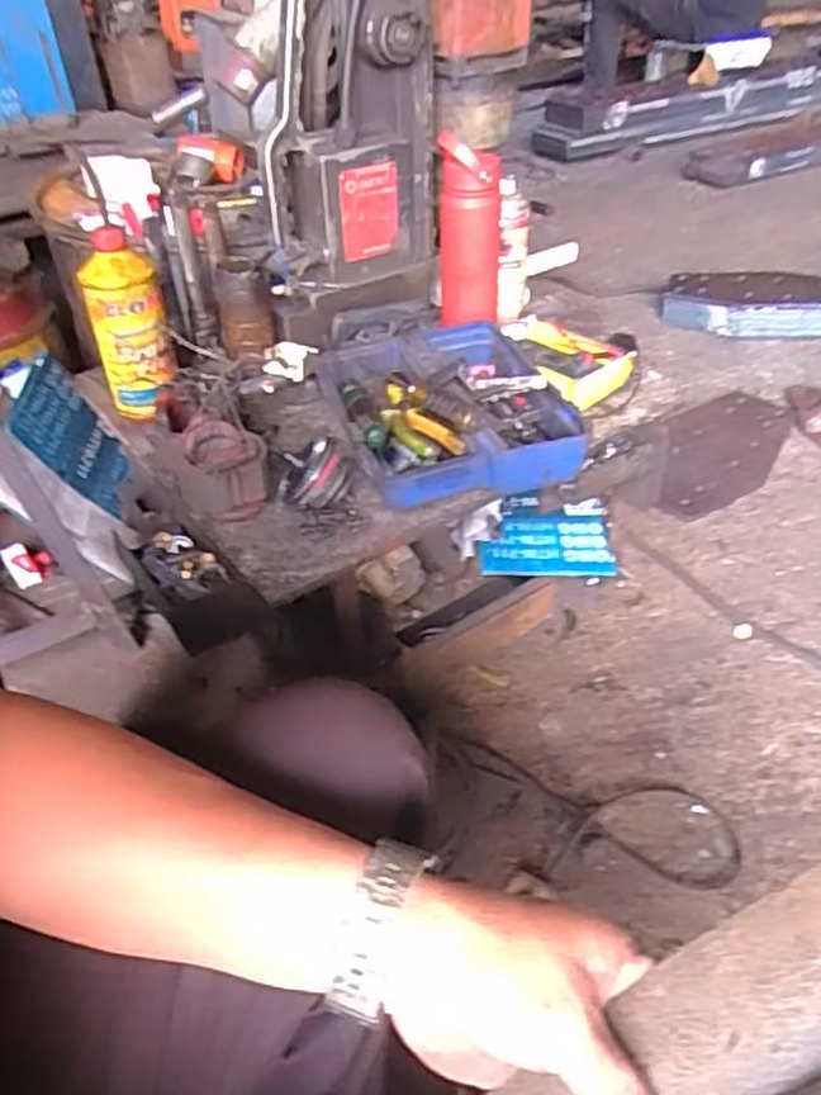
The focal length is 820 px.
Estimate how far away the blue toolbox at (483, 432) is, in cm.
94.1
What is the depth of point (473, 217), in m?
1.024
